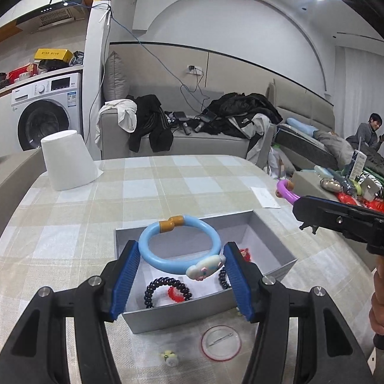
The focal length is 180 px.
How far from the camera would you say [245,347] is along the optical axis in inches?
5.17

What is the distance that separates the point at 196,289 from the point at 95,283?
0.509ft

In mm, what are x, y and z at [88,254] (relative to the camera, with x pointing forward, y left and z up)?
(211, 141, -85)

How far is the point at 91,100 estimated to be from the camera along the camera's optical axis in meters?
1.017

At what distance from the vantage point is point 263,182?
47.6cm

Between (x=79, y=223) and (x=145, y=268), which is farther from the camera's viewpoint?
(x=79, y=223)

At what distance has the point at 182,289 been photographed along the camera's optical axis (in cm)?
18.3

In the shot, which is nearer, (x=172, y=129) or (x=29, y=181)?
(x=29, y=181)

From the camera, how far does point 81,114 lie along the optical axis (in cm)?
105.2

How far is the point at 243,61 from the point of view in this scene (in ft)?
5.406

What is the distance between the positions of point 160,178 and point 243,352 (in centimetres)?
38.3

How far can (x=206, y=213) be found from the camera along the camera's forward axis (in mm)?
329

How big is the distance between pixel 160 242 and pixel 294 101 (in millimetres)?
2608

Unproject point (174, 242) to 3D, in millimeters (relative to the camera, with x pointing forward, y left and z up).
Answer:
(216, 21, -62)

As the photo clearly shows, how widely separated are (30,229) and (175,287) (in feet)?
0.870

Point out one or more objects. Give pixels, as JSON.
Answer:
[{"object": "blue ring", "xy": [178, 245]}]

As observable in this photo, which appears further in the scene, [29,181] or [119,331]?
[29,181]

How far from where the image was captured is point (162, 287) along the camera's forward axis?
190mm
